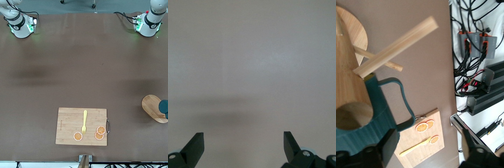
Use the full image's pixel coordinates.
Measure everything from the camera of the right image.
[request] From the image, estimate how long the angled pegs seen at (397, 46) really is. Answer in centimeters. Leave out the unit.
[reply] 7.6
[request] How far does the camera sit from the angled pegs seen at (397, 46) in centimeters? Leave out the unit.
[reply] 10.6
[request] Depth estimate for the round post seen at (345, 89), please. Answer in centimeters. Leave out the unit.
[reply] 9.3
